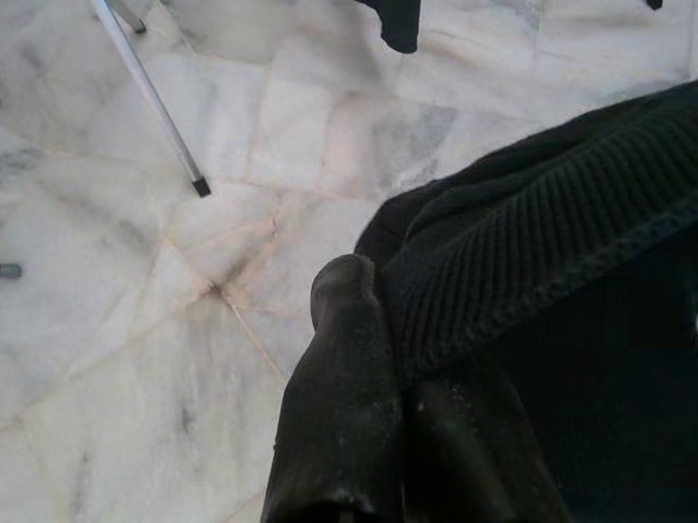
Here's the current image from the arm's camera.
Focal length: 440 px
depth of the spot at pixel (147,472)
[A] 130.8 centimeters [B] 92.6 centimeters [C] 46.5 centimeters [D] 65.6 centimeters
[D]
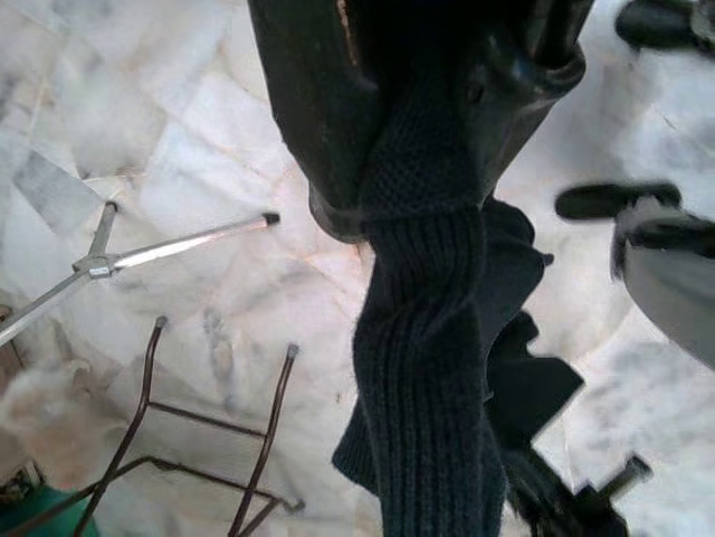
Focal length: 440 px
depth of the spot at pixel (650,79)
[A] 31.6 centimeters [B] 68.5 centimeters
[B]
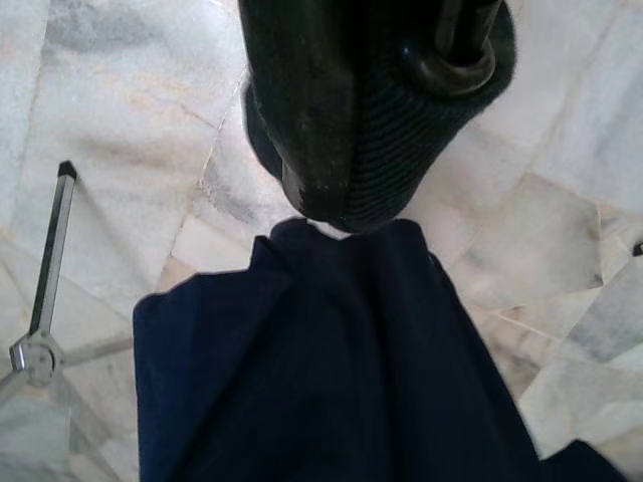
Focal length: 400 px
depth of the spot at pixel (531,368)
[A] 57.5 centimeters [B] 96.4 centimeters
[B]
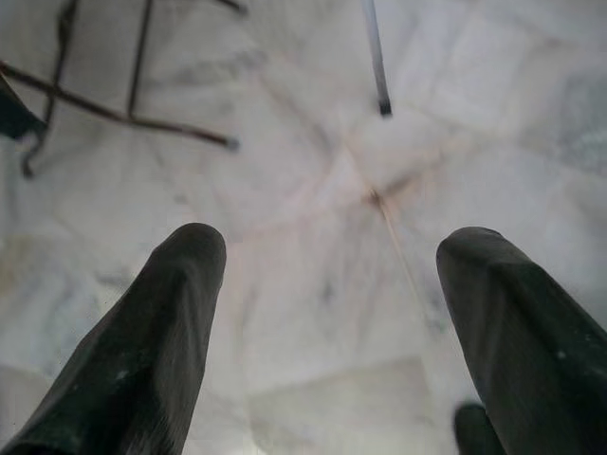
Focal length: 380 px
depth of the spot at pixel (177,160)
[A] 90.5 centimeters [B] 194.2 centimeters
[A]
